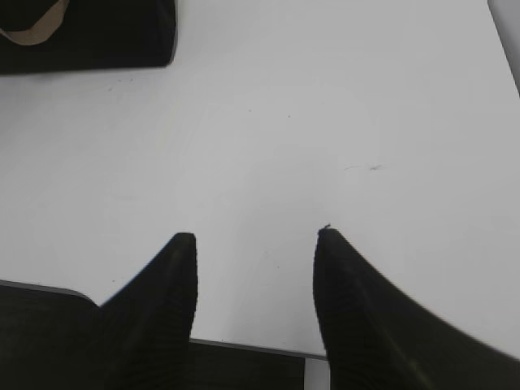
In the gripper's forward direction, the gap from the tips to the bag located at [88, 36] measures 14.0 inches.
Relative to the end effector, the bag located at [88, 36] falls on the left.
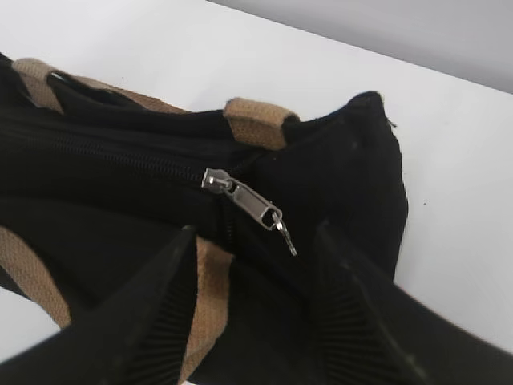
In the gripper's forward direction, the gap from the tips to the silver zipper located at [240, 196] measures 0.8 inches.
